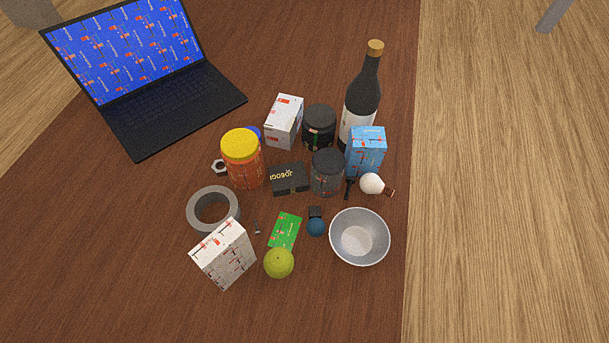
In camera coordinates, the box seen at x=224, y=253 has a depth of forty-nine centimetres.
Along the camera's viewing axis, the block seen at x=315, y=211 is sixty-seven centimetres out.
The distance separating the box seen at x=224, y=253 and the bulb seen at x=374, y=185 is roughly thirty-seven centimetres.
From where the picture was taken, the bulb seen at x=374, y=185 is about sixty-nine centimetres away.
Pixel x=65, y=75 and the block seen at x=315, y=211 are one hundred ninety-five centimetres apart.
The range from the camera to pixel x=59, y=18 is two hundred two centimetres.
In camera coordinates, pixel x=397, y=212 has a depth of seventy centimetres.
The scene depth at pixel x=84, y=304 is fifty-nine centimetres.
